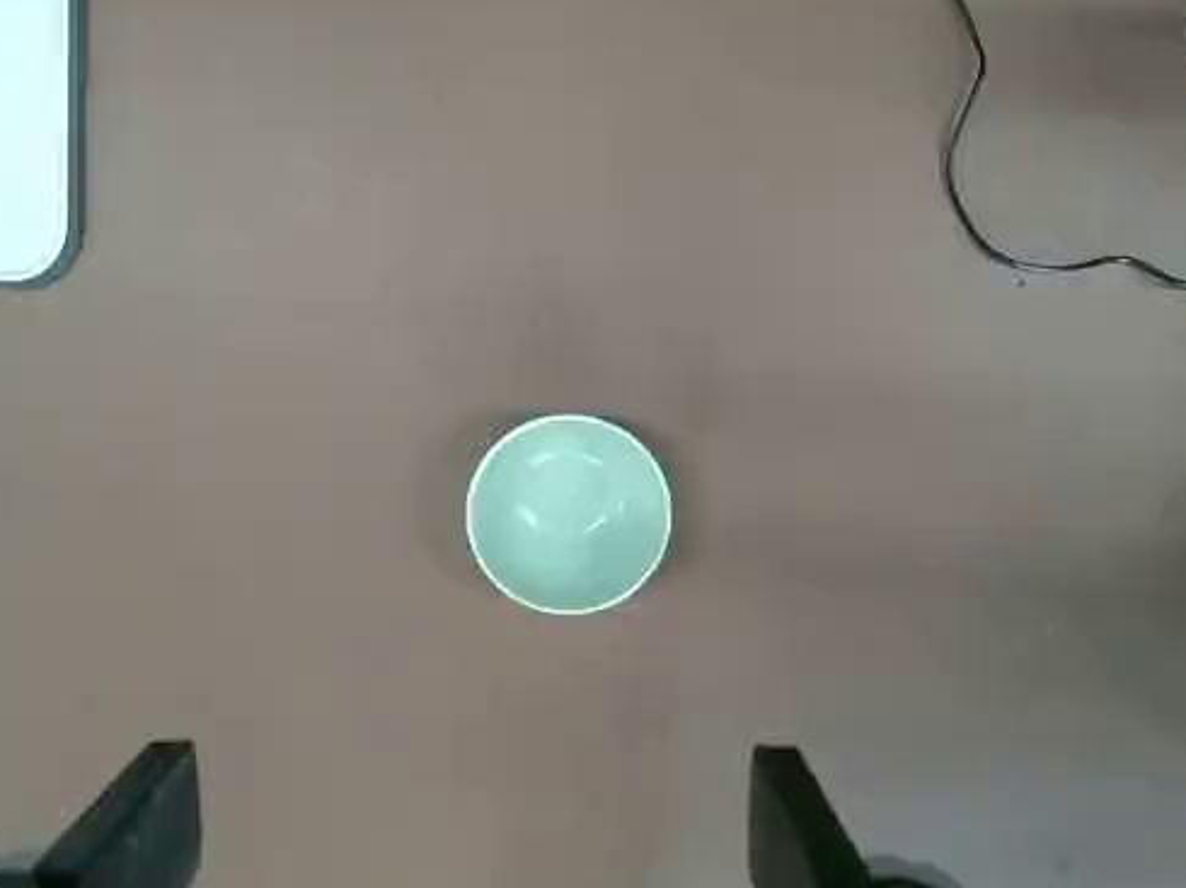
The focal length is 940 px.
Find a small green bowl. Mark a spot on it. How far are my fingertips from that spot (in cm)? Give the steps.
Where the fingertips would meet: pixel (479, 761), depth ≈ 15.6 cm
Small green bowl: pixel (570, 497), depth ≈ 59.7 cm
Ahead = object depth - fingertip depth = 59.7 - 15.6 = 44.1 cm
Right of the fingertips ≈ 3.4 cm
Down from the fingertips ≈ -2.5 cm
Straight-line distance = sqrt(ahead^2 + right^2 + down^2) = sqrt(44.1^2 + 3.4^2 + (-2.5)^2) = 44.3 cm
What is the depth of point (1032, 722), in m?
0.62
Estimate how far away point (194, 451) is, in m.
0.61
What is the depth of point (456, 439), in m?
0.60
